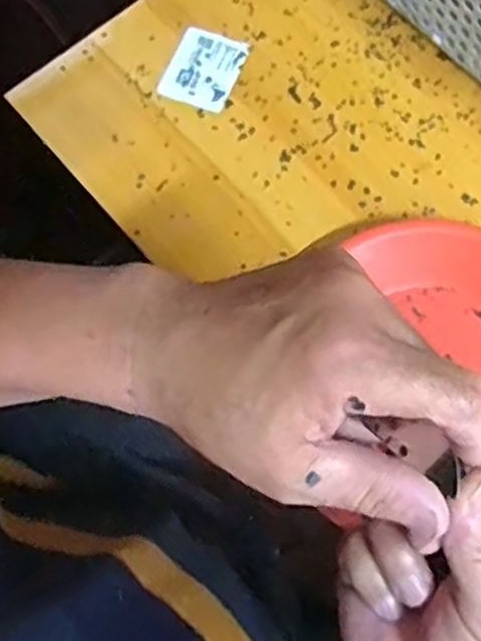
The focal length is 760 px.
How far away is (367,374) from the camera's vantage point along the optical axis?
0.784ft

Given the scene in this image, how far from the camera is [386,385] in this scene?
0.239 meters

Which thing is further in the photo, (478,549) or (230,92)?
(230,92)

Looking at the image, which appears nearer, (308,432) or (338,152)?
(308,432)

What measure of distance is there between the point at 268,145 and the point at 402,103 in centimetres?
9.9

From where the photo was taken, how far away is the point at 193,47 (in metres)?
0.551

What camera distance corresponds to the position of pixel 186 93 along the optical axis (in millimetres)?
541

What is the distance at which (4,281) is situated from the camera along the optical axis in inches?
12.57

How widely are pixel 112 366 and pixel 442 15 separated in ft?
1.142

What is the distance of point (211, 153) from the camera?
52.8cm

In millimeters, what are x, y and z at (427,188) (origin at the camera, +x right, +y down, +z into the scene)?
(126, -89, 500)

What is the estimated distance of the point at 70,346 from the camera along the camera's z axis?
0.972ft

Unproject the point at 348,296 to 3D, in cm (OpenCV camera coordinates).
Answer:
(3.6, -0.8, 25.1)

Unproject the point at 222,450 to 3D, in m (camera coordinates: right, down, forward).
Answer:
(-0.006, 0.045, 0.269)

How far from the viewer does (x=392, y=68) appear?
52.8 centimetres

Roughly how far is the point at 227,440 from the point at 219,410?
0.036 ft

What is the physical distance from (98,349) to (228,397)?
60 millimetres

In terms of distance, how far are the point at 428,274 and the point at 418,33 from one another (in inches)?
7.36

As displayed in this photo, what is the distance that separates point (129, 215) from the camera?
0.511 metres

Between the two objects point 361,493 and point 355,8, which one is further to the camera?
point 355,8

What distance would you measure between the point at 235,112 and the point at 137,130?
2.71 inches
